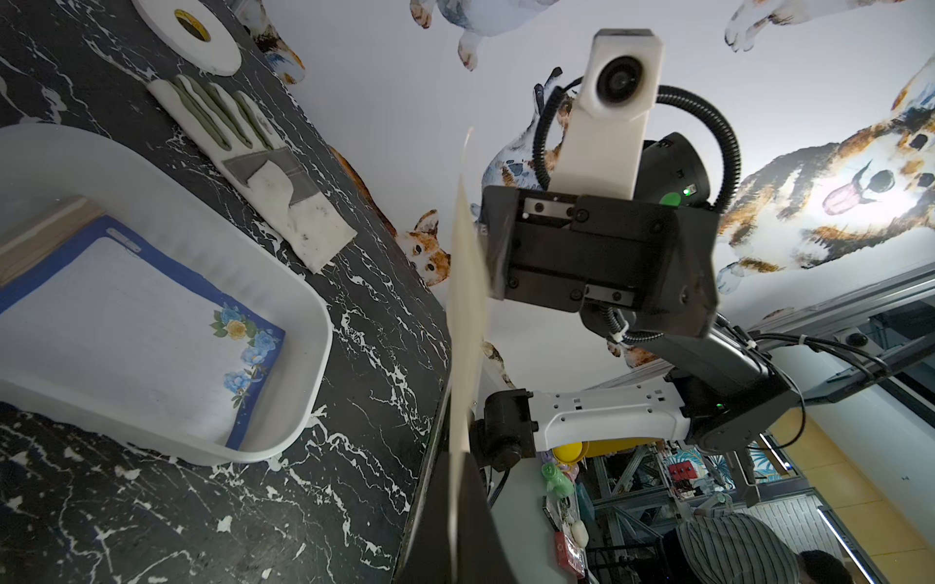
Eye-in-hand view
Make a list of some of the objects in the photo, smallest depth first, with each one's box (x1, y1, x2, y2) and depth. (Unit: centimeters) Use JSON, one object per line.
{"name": "blue floral paper", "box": [0, 216, 285, 449], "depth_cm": 30.1}
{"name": "white plastic tray", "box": [0, 124, 333, 465], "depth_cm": 31.9}
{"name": "white glove", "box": [147, 75, 356, 273], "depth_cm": 42.1}
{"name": "white tape roll", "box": [133, 0, 242, 76], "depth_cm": 43.6}
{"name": "red box", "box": [555, 532, 585, 579], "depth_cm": 67.4}

